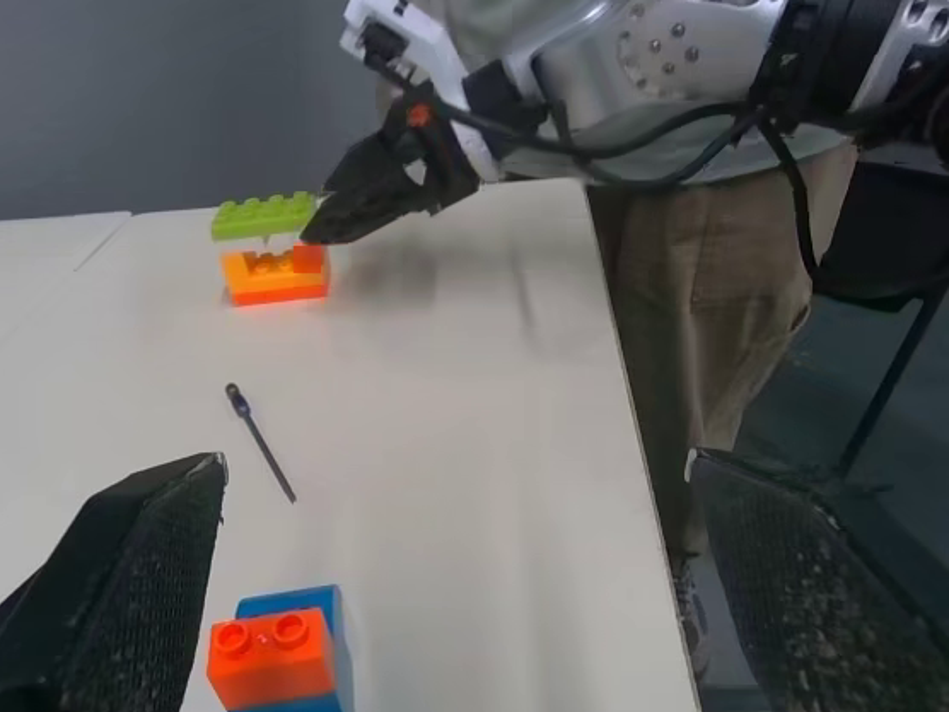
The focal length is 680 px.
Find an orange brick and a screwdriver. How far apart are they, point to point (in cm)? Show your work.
Orange brick: pixel (272, 658), depth ≈ 16.8 cm
Screwdriver: pixel (238, 400), depth ≈ 34.3 cm
Gap in the image plane ≈ 8.5 cm
Depth gap = 34.3 - 16.8 = 17.5 cm
Straight-line distance = √(gap in the image plane² + depth gap²) = √(8.5² + 17.5²) = 19.5 cm
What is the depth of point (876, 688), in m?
0.064
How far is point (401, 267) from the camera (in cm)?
45.0
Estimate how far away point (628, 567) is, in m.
0.247
